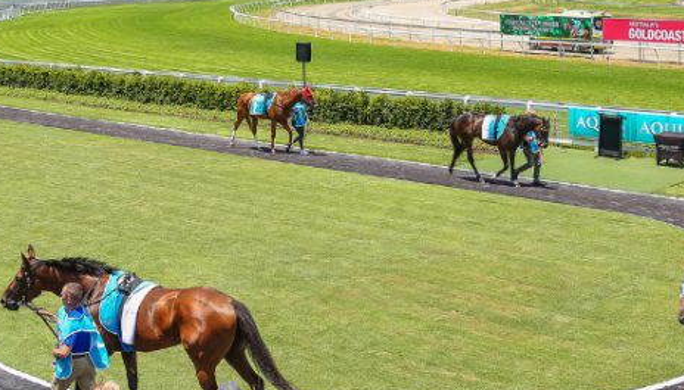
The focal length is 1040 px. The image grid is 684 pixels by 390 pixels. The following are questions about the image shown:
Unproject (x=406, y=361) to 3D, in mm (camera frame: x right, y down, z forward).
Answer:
(733, 1906, 12199)

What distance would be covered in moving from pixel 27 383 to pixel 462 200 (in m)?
10.7

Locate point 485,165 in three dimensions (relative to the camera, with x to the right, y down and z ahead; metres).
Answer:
(3.27, -0.68, 23.91)

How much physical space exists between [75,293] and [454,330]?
5.62 meters

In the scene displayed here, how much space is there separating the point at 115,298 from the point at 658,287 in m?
8.54

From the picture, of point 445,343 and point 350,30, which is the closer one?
point 445,343

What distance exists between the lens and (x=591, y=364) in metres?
12.2

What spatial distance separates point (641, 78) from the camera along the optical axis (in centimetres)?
3830

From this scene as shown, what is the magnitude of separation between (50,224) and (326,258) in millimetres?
5177

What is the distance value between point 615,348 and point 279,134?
16.5m

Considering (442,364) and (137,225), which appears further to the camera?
(137,225)

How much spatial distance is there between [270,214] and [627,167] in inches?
366

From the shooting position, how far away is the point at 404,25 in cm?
5463

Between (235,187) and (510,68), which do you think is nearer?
(235,187)

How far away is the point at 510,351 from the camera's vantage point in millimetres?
12585

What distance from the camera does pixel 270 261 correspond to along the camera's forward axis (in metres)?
16.1

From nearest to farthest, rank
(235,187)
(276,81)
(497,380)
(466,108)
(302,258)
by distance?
(497,380), (302,258), (235,187), (466,108), (276,81)

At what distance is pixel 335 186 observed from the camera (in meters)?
21.4

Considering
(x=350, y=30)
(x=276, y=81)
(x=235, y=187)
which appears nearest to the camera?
(x=235, y=187)

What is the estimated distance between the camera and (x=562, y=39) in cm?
4624

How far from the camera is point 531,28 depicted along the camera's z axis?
4754 centimetres

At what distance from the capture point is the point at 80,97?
34.3 m

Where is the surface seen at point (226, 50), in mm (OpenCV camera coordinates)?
(-5711, -7133, 51061)
